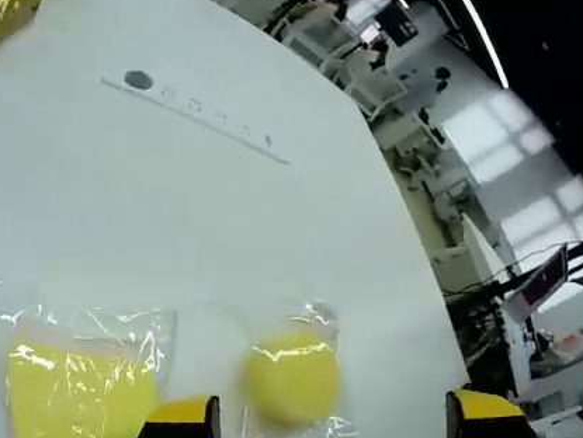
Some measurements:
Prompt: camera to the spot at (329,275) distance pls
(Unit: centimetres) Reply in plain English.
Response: 36.1 cm.

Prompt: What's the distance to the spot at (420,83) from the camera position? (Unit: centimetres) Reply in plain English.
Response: It's roughly 293.4 cm from the lens.

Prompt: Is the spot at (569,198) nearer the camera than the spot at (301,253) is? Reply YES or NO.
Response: NO.

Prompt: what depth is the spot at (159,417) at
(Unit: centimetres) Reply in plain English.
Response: Somewhere near 7.9 cm.

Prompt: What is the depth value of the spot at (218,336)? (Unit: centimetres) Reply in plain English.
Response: 21.8 cm from the camera.

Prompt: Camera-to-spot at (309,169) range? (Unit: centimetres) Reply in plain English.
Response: Maybe 48.3 cm.

